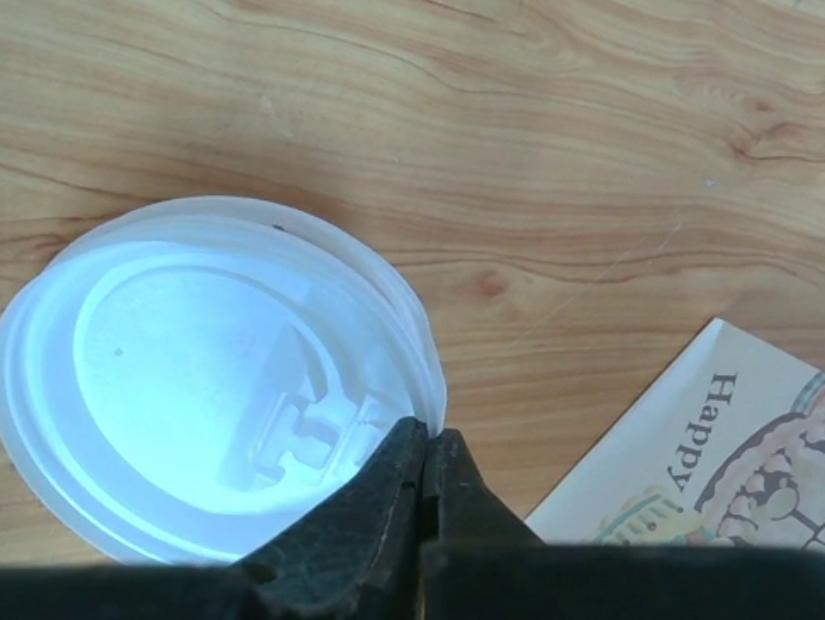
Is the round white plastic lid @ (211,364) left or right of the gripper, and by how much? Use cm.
4.9 cm left.
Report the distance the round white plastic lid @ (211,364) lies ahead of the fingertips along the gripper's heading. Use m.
Around 0.020 m forward.
